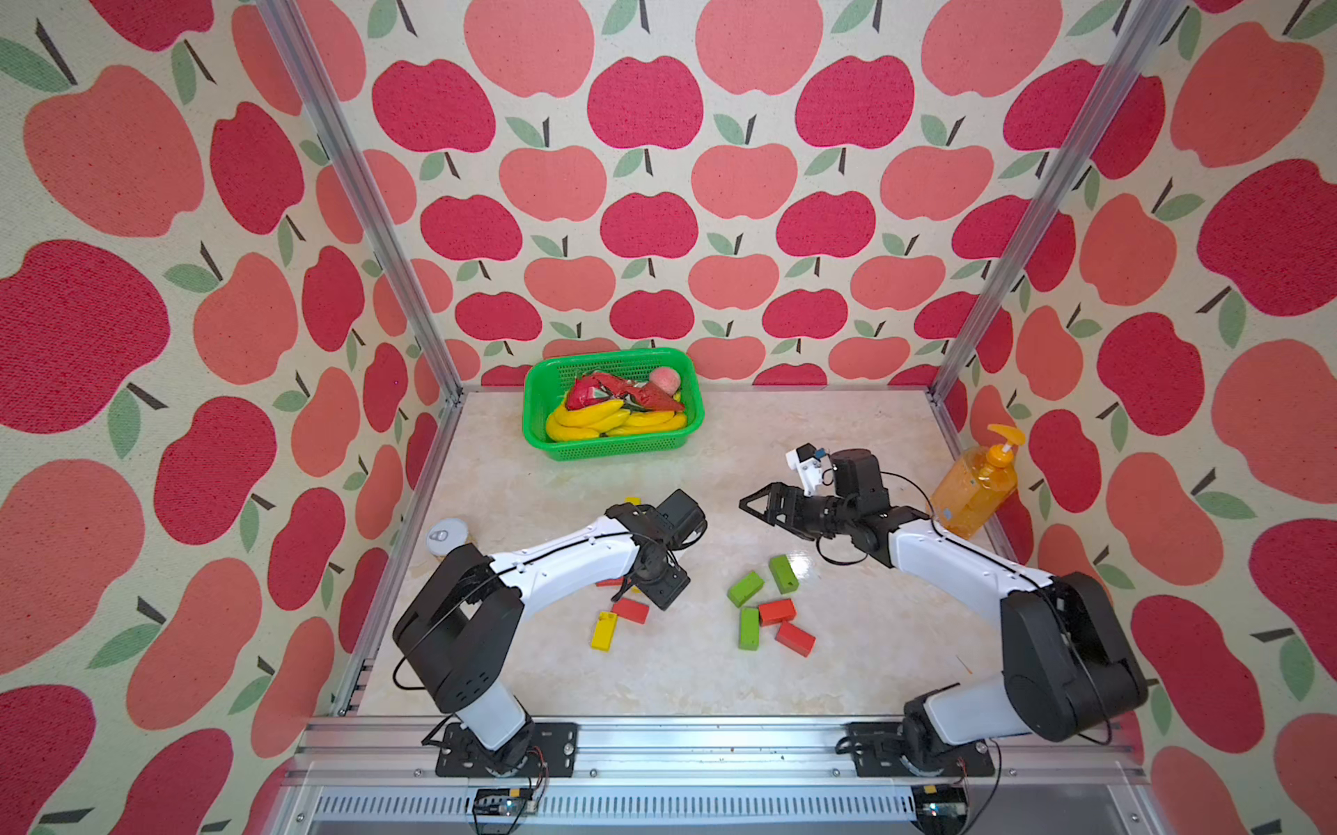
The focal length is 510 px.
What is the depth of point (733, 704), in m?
0.798
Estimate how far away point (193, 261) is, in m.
0.581
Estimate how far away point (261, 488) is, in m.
0.674
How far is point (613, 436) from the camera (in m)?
1.055
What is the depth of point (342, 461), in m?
0.857
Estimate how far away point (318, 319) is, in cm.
79.6
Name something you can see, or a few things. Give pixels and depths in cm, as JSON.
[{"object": "pink peach", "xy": [668, 378], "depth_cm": 116.0}, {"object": "yellow banana bunch", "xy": [585, 422], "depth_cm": 107.3}, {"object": "red snack bag", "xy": [593, 388], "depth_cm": 110.9}, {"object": "green plastic basket", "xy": [546, 378], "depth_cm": 115.2}, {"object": "orange soap dispenser bottle", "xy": [970, 492], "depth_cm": 87.3}, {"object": "red block", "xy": [783, 609], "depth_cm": 87.9}]
